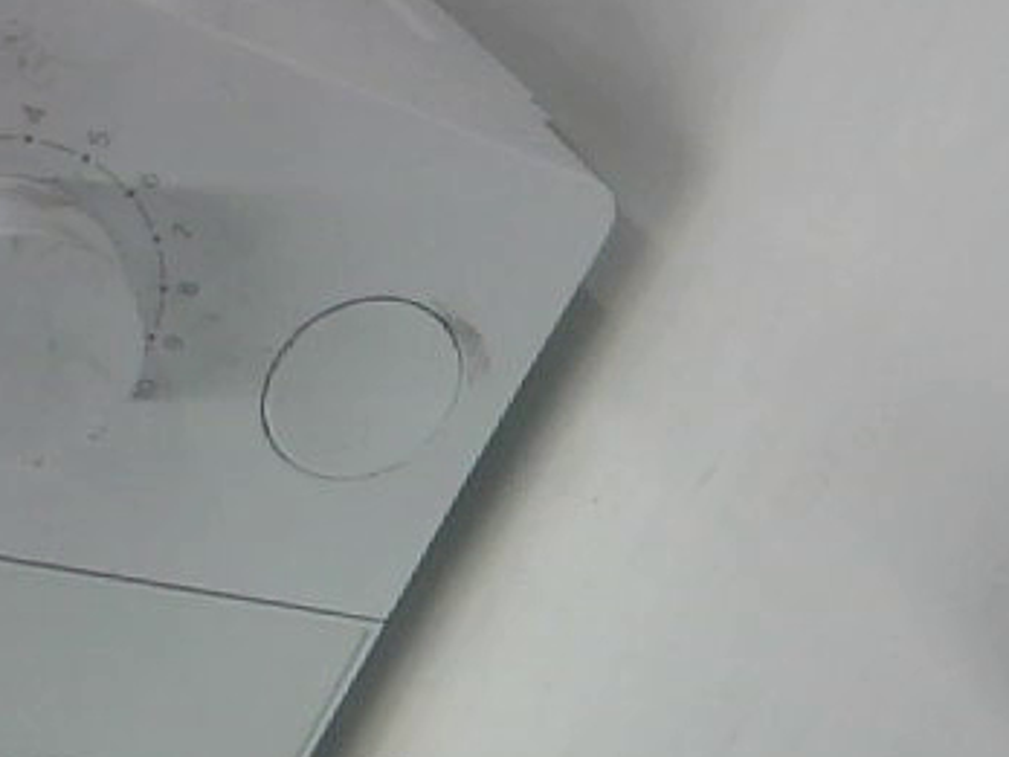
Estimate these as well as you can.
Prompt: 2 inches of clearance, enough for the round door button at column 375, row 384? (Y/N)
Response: Y

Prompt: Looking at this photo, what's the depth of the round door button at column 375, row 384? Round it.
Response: 24 centimeters

